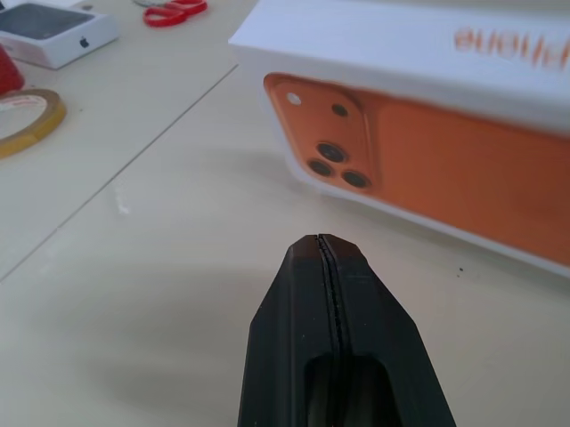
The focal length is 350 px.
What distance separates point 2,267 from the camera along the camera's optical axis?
0.194m

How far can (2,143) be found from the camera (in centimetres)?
25.7

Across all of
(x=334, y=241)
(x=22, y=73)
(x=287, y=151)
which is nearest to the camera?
(x=334, y=241)

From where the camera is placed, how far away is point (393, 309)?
6.7cm

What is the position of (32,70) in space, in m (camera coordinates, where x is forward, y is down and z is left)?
(0.359, -0.150, 0.261)

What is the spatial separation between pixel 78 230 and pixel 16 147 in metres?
0.112

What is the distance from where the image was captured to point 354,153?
13.7 cm

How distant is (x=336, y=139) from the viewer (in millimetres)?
136

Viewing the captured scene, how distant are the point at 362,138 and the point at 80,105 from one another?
0.275 meters

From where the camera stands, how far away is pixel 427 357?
6.0 cm

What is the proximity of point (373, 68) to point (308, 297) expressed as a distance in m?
0.070

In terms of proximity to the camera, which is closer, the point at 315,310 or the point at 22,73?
the point at 315,310

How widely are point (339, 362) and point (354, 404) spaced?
11 mm

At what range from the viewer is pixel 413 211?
14.6 cm

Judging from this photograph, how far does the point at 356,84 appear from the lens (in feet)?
0.355

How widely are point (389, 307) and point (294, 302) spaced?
0.018 m

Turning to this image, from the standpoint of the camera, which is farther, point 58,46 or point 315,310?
point 58,46

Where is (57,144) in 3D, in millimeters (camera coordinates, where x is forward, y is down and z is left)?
(265, -54, 174)

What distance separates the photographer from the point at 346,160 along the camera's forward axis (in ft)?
0.472

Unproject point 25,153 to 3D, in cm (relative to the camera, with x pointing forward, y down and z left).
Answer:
(26.4, -4.7, 19.7)

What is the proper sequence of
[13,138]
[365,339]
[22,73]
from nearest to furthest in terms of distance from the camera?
[365,339] < [13,138] < [22,73]

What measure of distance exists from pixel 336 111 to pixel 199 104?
0.597 feet

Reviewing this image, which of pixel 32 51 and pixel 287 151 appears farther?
pixel 32 51
